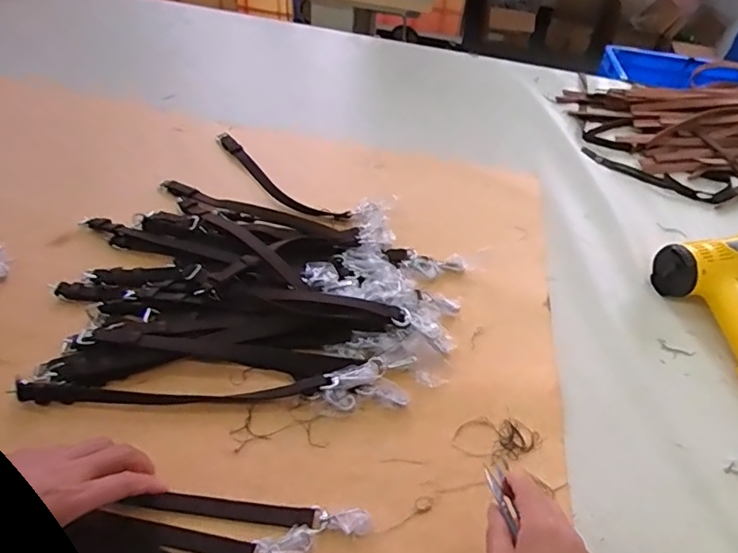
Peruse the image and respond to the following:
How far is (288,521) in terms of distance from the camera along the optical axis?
0.461m

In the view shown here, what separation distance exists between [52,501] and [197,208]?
42.4 centimetres

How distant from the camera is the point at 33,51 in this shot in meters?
1.147

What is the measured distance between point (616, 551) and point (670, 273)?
1.191ft

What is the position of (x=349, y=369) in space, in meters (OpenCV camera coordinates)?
(-0.019, 0.095, 0.555)

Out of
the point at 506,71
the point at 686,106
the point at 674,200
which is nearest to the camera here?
the point at 674,200

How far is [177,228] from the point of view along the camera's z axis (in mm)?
683

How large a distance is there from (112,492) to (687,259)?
658mm

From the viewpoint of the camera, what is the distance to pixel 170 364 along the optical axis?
569mm

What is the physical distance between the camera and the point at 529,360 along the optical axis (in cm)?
60.4

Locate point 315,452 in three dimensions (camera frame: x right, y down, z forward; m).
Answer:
(-0.050, 0.167, 0.519)

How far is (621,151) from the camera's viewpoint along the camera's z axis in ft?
3.061

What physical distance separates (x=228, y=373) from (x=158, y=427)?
0.268ft

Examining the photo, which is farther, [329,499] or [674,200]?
[674,200]

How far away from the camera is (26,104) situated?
92.2cm

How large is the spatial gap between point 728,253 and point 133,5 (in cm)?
126.3

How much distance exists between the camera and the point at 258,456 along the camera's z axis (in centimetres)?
51.2

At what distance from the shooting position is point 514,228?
75.9cm

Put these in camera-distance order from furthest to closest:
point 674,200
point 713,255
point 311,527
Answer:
point 674,200 → point 713,255 → point 311,527

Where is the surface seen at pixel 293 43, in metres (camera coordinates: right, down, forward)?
(-0.166, -0.519, 1.224)

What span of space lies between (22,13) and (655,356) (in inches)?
51.37

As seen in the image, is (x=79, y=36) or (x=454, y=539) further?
(x=79, y=36)
